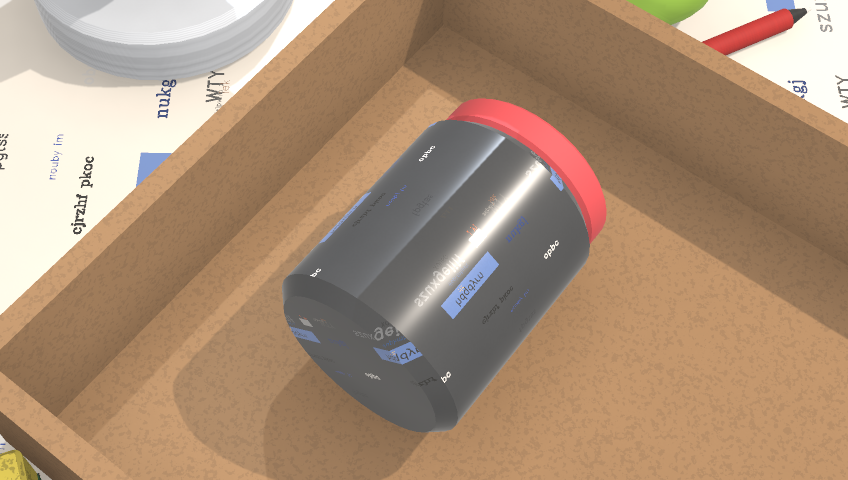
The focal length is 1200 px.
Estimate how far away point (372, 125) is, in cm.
58.0
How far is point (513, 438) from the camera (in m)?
0.50
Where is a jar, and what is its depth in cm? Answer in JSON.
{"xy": [446, 264], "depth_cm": 44.3}
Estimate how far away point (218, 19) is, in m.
0.57
